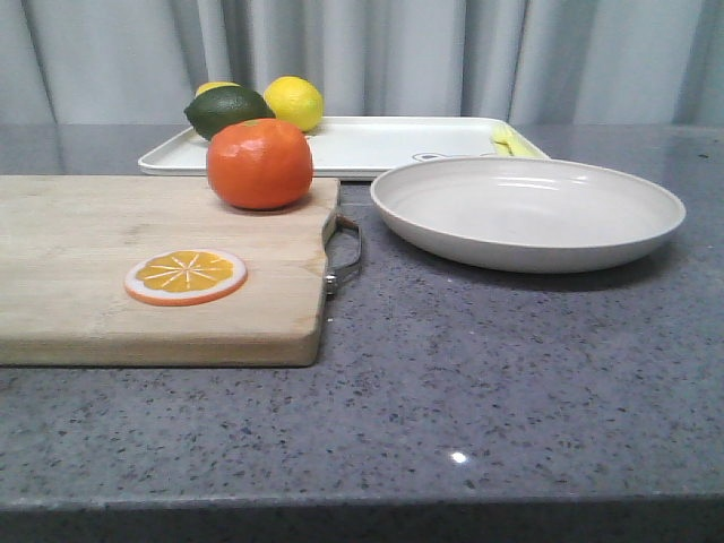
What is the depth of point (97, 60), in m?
0.738
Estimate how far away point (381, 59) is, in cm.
80.2
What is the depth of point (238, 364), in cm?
23.3
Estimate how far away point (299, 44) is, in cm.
79.9
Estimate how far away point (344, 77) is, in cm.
73.4
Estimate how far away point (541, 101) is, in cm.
76.4
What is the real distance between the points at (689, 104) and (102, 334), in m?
0.880
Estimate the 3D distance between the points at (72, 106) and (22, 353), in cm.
63.1
